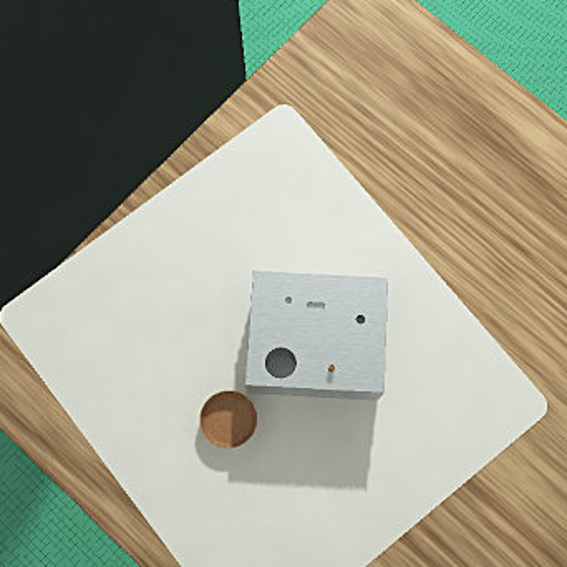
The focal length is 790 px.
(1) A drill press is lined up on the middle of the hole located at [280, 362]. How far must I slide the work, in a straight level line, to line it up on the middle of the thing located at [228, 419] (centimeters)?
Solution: 7 cm
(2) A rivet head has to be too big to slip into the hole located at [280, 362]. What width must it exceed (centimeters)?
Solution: 3 cm
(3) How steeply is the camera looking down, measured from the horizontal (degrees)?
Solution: 75 deg
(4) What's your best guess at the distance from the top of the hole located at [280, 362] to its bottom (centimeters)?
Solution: 5 cm
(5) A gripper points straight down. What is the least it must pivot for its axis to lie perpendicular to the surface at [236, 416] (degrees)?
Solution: 0 deg
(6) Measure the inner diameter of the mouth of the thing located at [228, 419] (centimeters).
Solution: 6 cm
